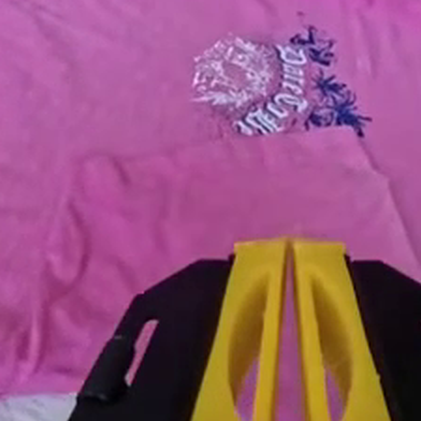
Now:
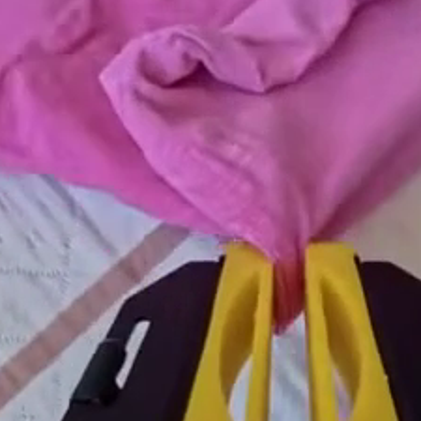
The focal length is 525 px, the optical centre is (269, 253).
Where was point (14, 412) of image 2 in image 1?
out of view
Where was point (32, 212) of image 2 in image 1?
hidden
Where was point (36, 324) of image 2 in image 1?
out of view
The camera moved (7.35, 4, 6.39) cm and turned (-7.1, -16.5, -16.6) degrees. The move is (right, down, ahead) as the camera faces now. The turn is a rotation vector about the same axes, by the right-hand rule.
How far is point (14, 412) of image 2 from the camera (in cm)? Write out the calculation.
Same point in image 1: out of view, so can't triangulate
Depth: about 17.5 cm
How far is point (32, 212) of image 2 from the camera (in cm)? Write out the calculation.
Same point in image 1: hidden, so can't triangulate
Depth: about 20.2 cm
